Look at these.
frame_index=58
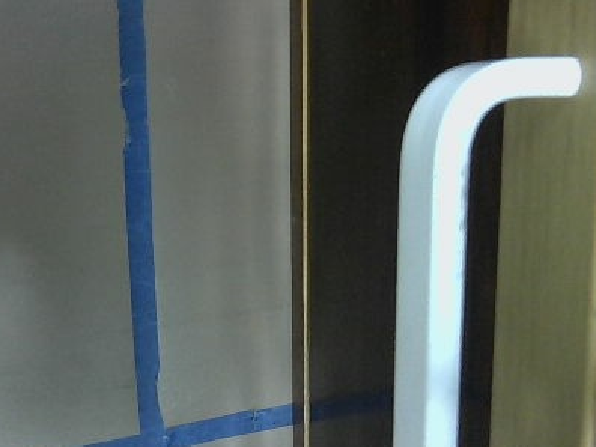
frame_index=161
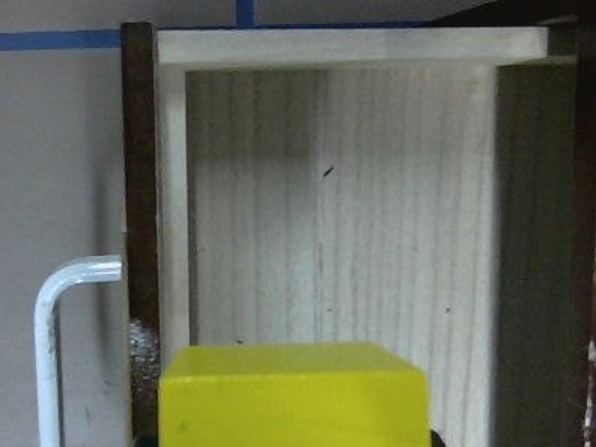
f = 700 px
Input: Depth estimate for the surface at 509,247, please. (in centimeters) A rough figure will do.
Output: 31
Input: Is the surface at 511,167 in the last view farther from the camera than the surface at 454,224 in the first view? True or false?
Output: True
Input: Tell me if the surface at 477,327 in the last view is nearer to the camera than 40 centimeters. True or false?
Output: True
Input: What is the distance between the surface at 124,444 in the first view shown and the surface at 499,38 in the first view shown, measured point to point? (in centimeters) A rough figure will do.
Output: 21
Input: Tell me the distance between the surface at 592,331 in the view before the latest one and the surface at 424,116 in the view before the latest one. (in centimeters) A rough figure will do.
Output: 5
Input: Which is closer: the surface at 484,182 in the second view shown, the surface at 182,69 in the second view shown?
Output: surface at 182,69 in the second view shown
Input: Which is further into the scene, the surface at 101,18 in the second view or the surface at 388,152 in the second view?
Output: surface at 101,18 in the second view
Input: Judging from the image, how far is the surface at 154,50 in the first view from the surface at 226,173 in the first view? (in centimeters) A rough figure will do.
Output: 6
